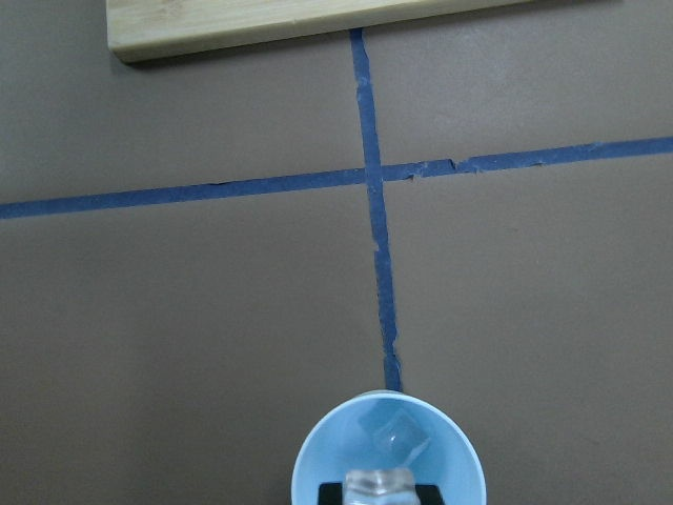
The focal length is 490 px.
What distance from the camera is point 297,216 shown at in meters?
0.296

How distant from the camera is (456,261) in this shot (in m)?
0.287

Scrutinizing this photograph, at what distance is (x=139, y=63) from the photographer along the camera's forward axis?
31.6 cm

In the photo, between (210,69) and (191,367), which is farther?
(210,69)

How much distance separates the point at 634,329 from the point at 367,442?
0.538 feet

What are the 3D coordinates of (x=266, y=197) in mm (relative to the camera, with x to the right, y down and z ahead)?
(-44, -33, 299)

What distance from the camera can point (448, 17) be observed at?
0.307 meters

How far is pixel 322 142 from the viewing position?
0.301 metres

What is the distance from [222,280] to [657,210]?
260 millimetres

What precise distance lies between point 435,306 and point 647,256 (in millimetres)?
125

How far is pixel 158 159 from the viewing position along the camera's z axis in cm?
30.6

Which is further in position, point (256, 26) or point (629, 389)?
point (256, 26)

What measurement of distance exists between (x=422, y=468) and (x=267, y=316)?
11.9 cm

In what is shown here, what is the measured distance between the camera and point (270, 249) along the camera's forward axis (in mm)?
294

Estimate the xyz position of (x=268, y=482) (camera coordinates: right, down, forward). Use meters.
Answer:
(-0.039, 0.131, 0.276)

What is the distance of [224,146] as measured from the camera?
0.305m

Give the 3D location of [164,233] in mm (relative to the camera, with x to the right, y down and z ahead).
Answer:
(-107, -11, 300)

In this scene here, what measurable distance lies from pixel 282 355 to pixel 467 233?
5.15 inches

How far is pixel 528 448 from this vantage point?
27.1cm

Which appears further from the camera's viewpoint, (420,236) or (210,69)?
(210,69)

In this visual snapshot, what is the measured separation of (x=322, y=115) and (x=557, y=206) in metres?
0.152
